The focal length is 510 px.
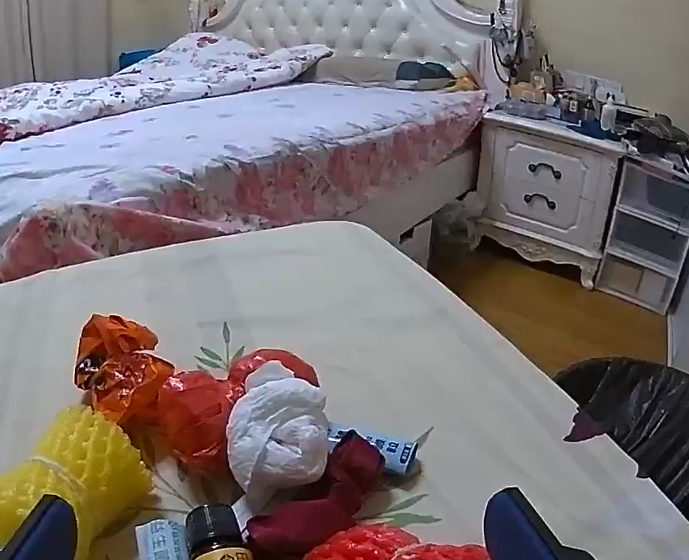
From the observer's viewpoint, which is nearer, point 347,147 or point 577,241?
point 347,147

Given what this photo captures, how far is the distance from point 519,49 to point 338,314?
204.6 centimetres

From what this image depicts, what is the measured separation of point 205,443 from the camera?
19.0cm

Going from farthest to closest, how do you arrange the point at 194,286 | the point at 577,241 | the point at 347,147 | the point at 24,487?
1. the point at 577,241
2. the point at 347,147
3. the point at 194,286
4. the point at 24,487

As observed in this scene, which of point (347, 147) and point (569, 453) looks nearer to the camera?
point (569, 453)

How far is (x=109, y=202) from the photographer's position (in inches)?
24.94

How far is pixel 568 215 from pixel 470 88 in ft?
2.184

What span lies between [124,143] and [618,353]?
1.489 meters

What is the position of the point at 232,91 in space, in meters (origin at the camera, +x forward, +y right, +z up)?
(1.692, -0.378, 0.681)

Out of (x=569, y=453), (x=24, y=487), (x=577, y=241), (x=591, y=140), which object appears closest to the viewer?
(x=24, y=487)

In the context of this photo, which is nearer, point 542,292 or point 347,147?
point 347,147

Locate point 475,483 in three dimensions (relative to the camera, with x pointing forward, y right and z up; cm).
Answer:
(21.3, 6.2, -9.0)

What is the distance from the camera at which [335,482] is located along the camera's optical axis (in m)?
0.183

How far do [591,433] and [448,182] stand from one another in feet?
4.997

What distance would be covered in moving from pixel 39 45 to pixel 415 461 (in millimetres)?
3225

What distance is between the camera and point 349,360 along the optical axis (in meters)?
0.294

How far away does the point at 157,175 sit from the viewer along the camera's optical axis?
2.337 ft

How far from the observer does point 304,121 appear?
113.5 centimetres

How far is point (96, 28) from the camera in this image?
271.5cm

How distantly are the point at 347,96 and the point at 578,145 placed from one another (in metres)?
0.822

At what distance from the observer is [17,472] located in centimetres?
14.9

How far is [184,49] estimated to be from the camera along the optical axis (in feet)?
7.776

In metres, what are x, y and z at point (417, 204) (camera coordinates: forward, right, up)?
(1.508, 0.221, 0.228)
